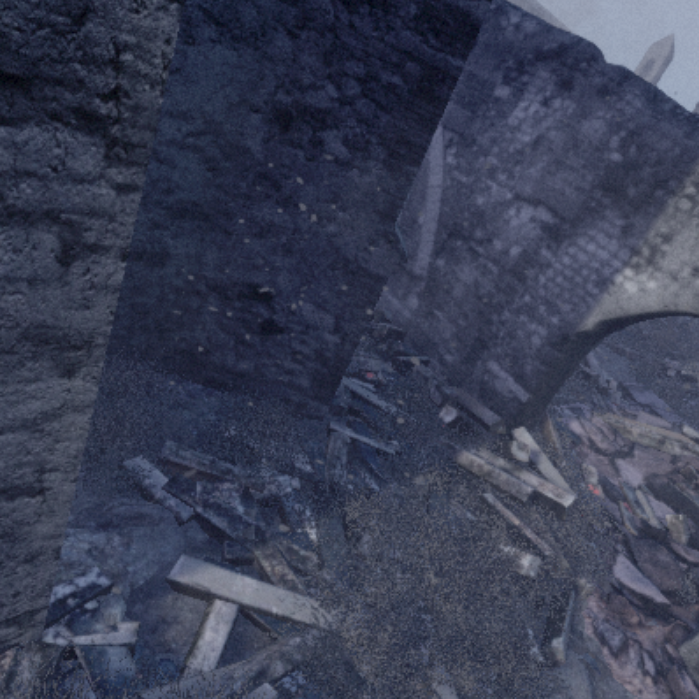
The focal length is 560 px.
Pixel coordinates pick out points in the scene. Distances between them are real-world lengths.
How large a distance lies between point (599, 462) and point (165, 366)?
6.42 m

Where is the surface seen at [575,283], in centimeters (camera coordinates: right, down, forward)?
(259, -74, 631)

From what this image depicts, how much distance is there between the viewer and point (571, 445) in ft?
27.8

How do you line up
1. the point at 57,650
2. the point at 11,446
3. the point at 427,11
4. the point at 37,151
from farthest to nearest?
the point at 427,11 > the point at 57,650 > the point at 11,446 > the point at 37,151

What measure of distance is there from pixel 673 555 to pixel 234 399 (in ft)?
19.0

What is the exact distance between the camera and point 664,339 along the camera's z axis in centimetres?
1531

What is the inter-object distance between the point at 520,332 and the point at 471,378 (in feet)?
3.15

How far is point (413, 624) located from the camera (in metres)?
4.29

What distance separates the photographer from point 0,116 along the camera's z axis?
1.63 m

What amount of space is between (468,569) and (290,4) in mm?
4816

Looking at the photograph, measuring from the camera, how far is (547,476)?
264 inches

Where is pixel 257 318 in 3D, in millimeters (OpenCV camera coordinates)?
(-908, -297, 5679)

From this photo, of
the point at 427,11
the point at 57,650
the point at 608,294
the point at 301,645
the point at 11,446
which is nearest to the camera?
the point at 11,446

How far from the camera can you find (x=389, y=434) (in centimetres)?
648

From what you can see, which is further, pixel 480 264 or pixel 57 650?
pixel 480 264

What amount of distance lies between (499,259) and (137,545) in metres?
5.24

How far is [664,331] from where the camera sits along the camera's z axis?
1691 centimetres

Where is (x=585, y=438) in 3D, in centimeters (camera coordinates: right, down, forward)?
(377, 142, 871)

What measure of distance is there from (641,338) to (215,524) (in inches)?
544

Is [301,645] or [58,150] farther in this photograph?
[301,645]

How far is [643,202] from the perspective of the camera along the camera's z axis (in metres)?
5.76

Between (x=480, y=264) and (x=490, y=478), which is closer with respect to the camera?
(x=490, y=478)

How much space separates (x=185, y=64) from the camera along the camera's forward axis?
4228 millimetres
